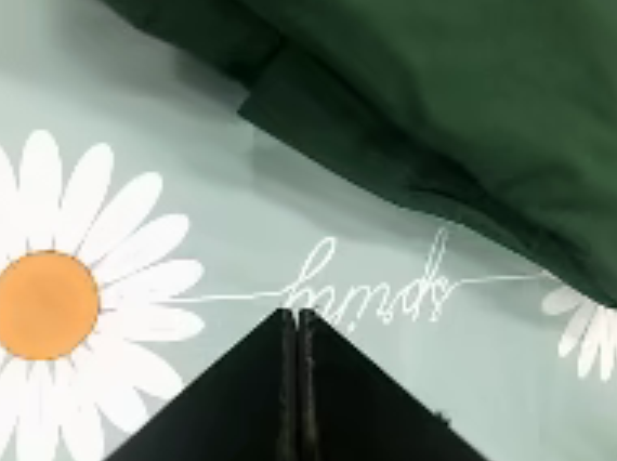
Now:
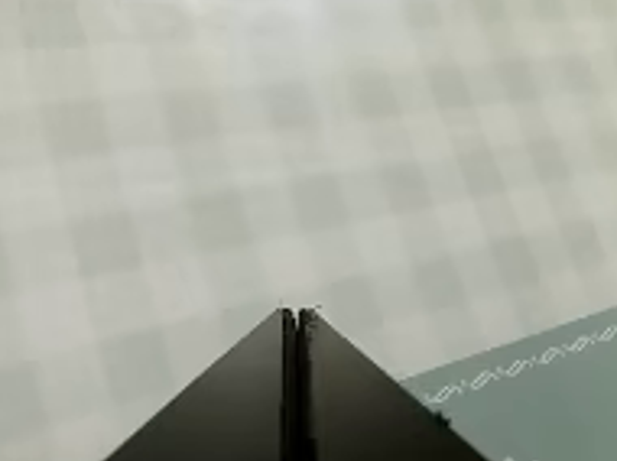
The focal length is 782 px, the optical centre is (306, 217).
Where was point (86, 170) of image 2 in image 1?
out of view
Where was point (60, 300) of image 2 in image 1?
out of view
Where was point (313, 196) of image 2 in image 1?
out of view
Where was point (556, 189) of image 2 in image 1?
out of view
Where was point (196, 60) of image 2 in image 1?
out of view
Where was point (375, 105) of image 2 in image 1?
out of view
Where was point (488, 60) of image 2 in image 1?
out of view
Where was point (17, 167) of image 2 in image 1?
out of view
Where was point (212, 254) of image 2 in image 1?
out of view
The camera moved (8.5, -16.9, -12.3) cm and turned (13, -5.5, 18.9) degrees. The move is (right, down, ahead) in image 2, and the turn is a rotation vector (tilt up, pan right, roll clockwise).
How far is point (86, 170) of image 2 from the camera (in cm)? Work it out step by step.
Same point in image 1: out of view, so can't triangulate
Depth by eye ≈ 48.8 cm
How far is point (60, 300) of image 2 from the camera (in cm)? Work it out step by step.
Same point in image 1: out of view, so can't triangulate
Depth by eye ≈ 45.9 cm
